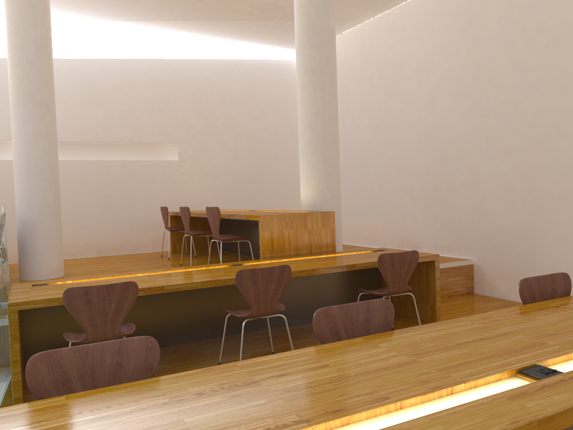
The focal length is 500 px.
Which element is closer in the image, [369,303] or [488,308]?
[369,303]

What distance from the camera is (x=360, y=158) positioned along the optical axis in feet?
23.7

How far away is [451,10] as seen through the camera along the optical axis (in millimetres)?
5548

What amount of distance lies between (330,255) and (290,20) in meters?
3.91

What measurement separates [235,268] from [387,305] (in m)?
1.88

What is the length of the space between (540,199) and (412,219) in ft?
5.87

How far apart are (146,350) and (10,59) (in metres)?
4.59

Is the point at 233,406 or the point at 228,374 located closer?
the point at 233,406

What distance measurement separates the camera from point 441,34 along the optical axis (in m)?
5.71

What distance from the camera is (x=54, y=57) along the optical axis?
6.93 meters

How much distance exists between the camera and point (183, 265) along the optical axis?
19.1ft

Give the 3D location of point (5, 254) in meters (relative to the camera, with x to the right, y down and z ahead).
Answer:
(-1.91, 0.27, 3.38)

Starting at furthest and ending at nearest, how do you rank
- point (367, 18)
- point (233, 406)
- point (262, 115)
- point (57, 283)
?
point (262, 115), point (367, 18), point (57, 283), point (233, 406)

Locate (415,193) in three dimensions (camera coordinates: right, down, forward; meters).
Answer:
(1.62, -0.27, 6.21)

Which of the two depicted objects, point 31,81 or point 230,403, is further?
point 31,81

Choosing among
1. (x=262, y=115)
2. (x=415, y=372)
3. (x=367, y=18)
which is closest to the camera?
(x=415, y=372)

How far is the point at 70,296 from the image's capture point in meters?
2.62

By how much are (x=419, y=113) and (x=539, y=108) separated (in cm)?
163

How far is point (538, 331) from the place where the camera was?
1.82 m

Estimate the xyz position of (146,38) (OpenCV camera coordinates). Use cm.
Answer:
(-212, -266, 750)

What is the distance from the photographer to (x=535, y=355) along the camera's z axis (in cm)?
156

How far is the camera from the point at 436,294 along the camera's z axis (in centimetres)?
418

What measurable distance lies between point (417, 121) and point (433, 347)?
4848 millimetres
